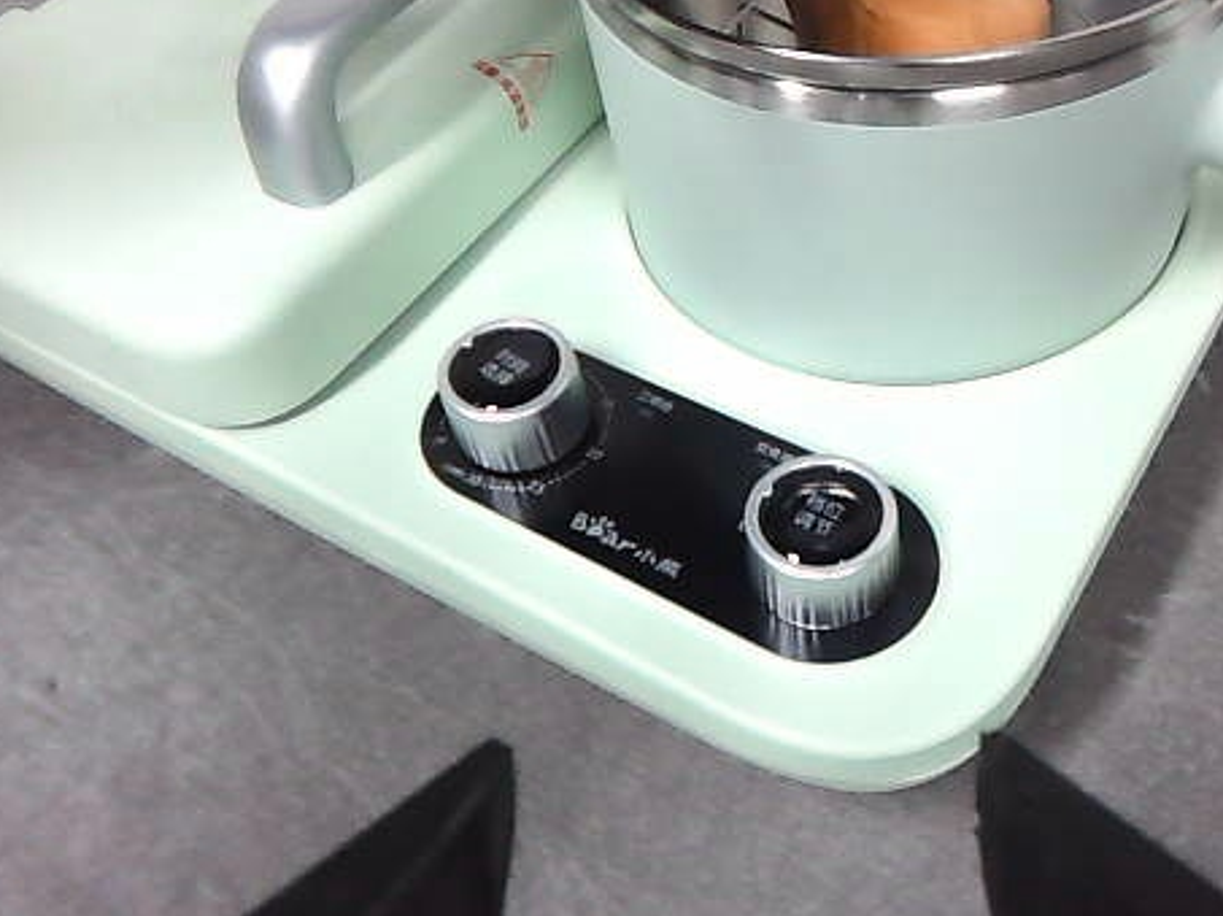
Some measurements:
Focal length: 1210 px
| gripper opening for the knob at (819, 517) | 3.1 cm |
| the knob at (819, 517) to the chrome handle at (311, 31) straight line | 16.7 cm |
